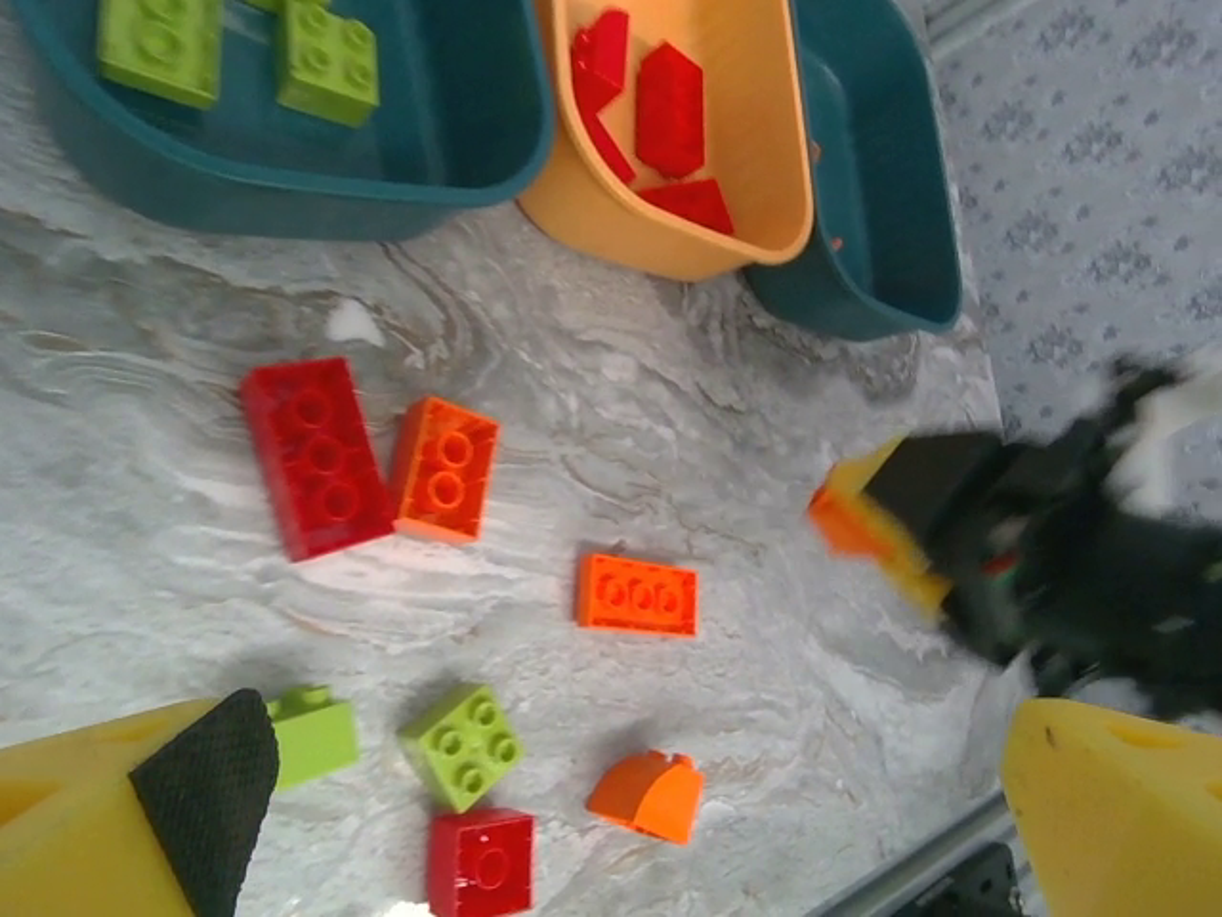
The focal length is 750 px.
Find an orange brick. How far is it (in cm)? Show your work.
Location: (447, 444)
Endpoints: (428, 537), (453, 406)
Size in pixels = sqrt((453 - 428)**2 + (537 - 406)**2) = 133 px
Physical size ~ 5.0 cm
Depth = focal length * physical size / size in pixels = 750 * 5.0 / 133 = 28.2 cm
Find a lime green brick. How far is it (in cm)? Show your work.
Location: (464, 746)
Endpoints: (423, 779), (502, 716)
Size in pixels = sqrt((502 - 423)**2 + (779 - 716)**2) = 101 px
Physical size ~ 3.4 cm
Depth = focal length * physical size / size in pixels = 750 * 3.4 / 101 = 25.2 cm
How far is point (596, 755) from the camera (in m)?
0.321
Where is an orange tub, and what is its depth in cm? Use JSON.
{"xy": [739, 39], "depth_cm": 43.0}
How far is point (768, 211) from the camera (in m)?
0.400
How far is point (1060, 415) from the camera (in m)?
0.696
